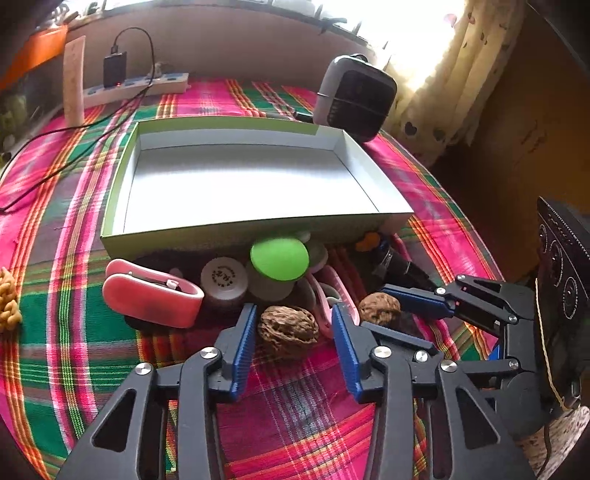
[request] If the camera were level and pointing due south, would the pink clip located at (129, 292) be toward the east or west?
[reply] east
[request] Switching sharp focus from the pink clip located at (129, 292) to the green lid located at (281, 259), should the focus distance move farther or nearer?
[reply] farther
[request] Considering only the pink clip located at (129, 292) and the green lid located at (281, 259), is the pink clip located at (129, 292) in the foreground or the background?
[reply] the foreground
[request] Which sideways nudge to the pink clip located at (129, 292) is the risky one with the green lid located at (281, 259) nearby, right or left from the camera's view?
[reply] right
